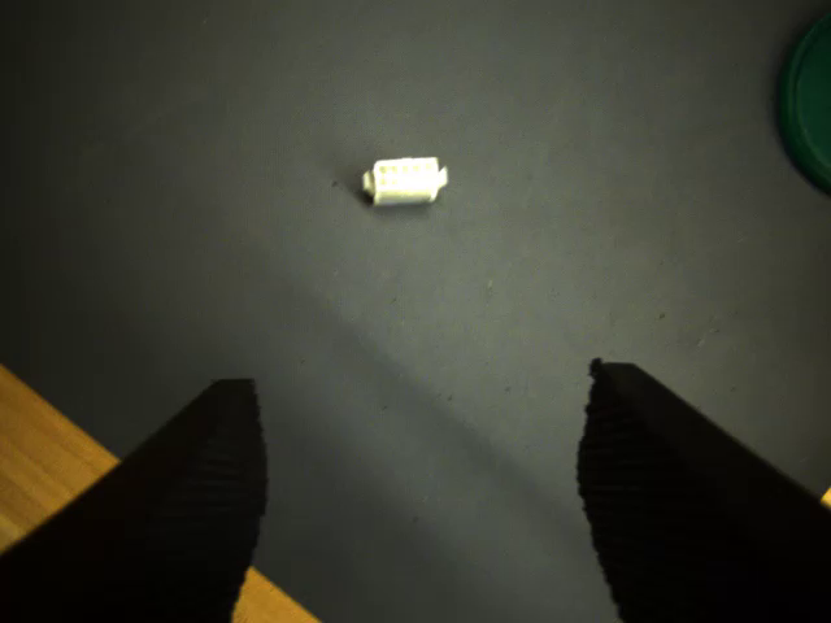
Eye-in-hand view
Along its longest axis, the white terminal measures three centimetres.
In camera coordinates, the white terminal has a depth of twenty-six centimetres.
